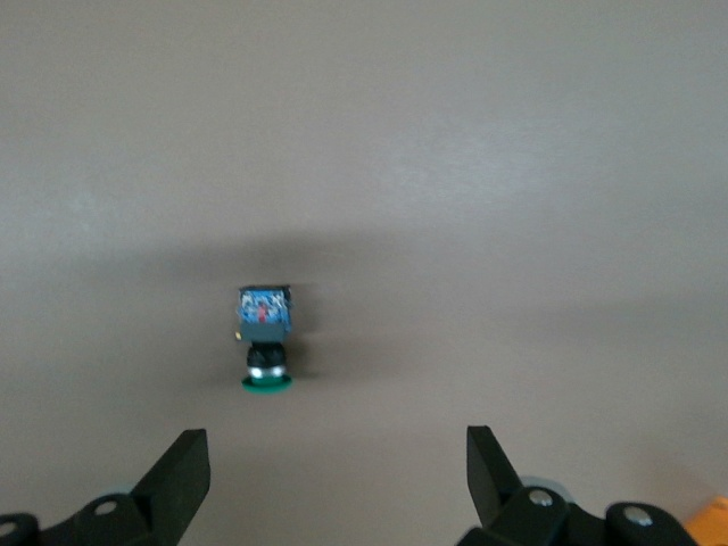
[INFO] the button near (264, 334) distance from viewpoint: 32 centimeters
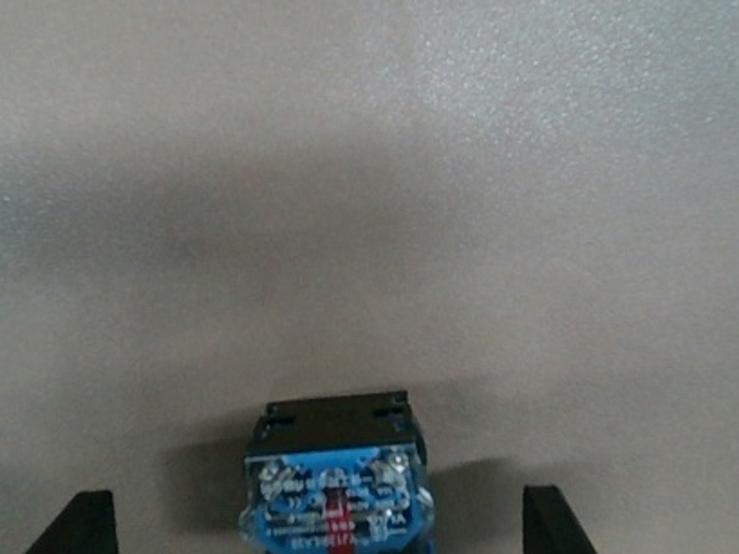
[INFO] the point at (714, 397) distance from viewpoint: 16 centimeters
